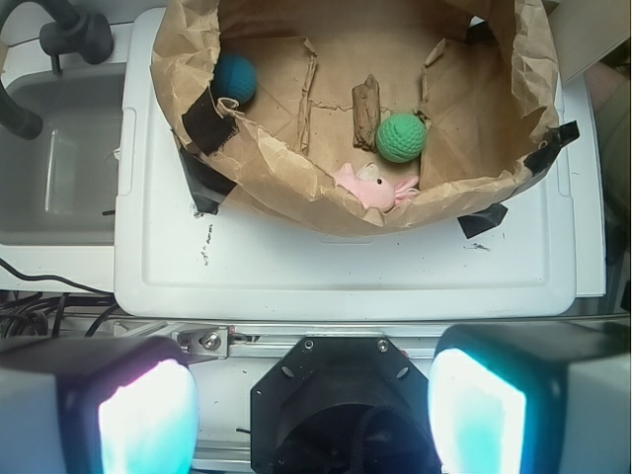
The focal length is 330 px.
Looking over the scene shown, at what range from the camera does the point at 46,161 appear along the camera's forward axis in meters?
0.363

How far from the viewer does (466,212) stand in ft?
0.561

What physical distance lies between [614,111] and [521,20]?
380mm

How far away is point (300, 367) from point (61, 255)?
0.818ft

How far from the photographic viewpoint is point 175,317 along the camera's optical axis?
0.283 meters

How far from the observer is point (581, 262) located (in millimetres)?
277

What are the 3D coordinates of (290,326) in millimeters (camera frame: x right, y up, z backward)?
(-8, -72, -277)

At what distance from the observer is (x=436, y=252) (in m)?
0.280

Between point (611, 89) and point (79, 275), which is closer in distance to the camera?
point (79, 275)

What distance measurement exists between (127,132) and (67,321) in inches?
7.38

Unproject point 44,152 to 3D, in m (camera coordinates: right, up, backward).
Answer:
(-0.302, 0.105, -0.362)

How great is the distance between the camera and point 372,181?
0.253 m

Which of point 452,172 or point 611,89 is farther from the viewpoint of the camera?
point 611,89

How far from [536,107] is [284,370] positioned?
0.256 meters

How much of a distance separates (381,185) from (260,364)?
18.2 cm

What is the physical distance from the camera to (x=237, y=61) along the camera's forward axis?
26.5 cm

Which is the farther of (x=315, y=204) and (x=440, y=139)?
(x=440, y=139)

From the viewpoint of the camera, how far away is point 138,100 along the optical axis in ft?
0.967

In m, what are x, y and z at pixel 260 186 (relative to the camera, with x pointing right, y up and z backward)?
(-0.022, 0.030, -0.179)

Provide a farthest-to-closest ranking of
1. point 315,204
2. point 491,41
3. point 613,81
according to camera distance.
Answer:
point 613,81 → point 491,41 → point 315,204

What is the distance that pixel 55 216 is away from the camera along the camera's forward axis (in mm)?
357

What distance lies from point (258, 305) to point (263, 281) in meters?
0.021

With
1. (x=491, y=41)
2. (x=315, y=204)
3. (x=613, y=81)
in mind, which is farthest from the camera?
(x=613, y=81)
